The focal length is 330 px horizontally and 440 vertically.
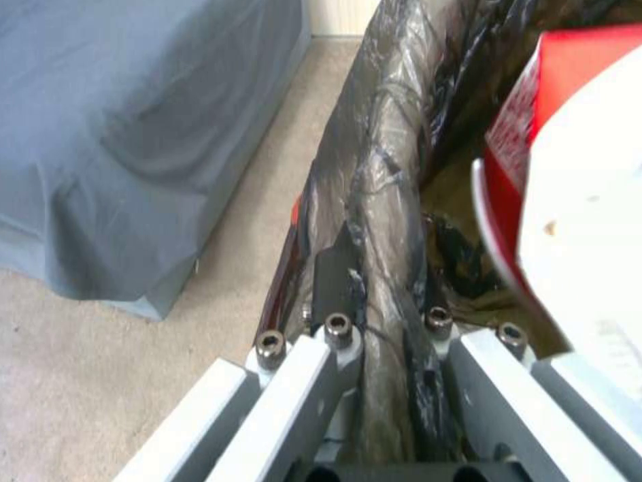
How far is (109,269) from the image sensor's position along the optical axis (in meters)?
0.420

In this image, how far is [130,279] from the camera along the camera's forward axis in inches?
17.37

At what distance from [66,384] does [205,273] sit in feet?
0.836

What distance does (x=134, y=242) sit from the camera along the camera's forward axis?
0.420m

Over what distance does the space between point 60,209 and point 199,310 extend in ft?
0.851

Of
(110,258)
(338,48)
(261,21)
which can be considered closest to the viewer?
(110,258)

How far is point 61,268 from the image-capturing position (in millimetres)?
382

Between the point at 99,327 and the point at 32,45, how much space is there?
35.3cm

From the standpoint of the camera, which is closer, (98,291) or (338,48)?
(98,291)

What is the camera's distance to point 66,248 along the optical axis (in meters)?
0.380

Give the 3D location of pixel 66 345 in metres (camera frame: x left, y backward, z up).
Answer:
(0.450, -0.590, -0.139)

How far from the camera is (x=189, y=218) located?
474 mm

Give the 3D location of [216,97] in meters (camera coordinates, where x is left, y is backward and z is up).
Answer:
(0.171, -0.551, 0.178)

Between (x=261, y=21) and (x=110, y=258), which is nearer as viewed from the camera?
(x=110, y=258)

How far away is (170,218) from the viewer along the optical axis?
1.467ft

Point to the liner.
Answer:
(377,281)

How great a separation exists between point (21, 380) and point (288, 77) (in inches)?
27.95

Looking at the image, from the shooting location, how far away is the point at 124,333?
0.583 m
